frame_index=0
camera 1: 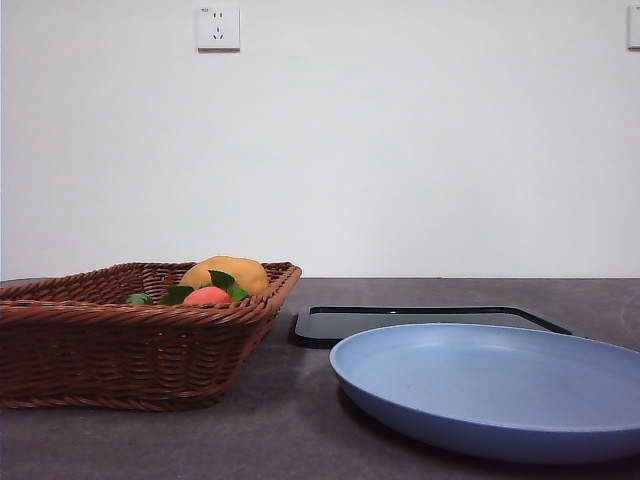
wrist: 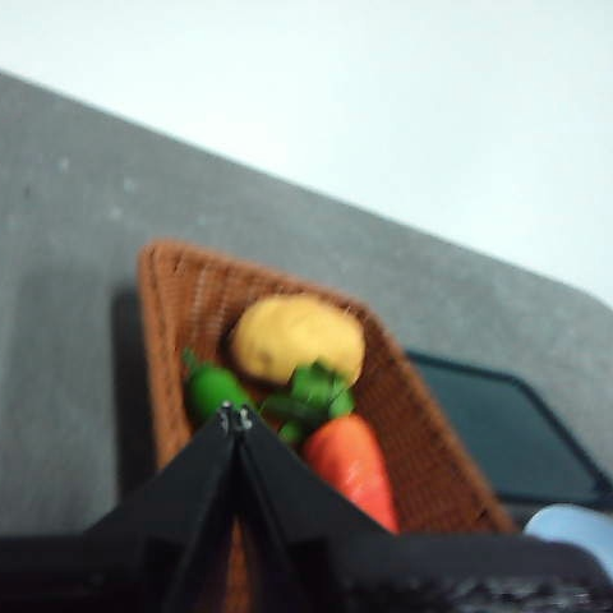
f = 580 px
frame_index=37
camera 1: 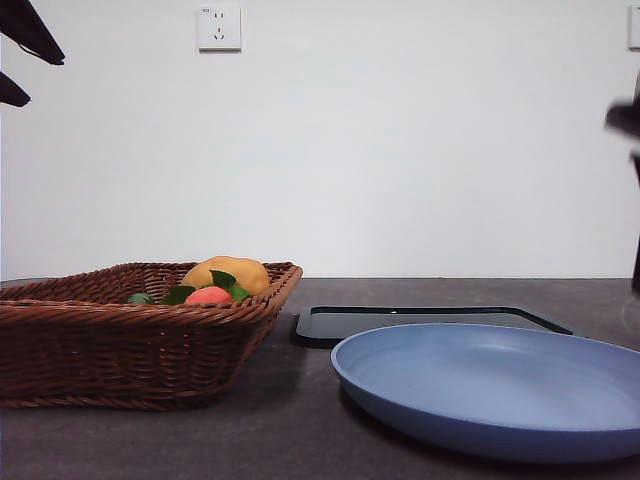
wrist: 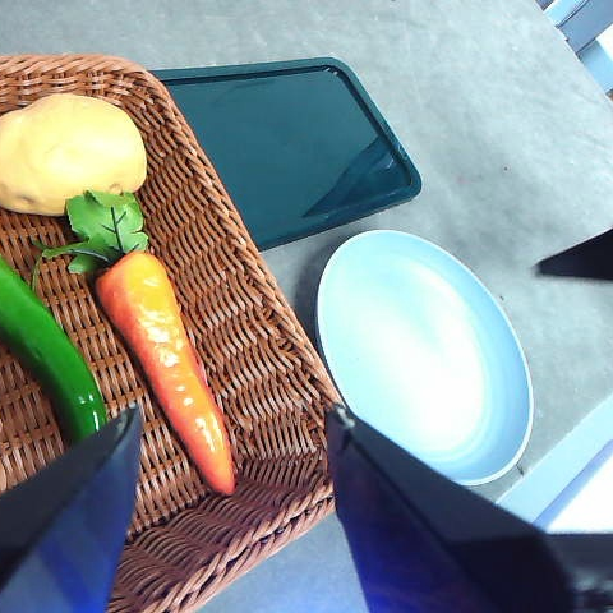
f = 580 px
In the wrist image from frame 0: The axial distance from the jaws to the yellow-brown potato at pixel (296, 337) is 8.6 inches.
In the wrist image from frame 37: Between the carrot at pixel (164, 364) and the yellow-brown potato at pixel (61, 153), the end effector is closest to the carrot.
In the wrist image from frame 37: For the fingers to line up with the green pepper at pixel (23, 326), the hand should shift 4.0 inches left.
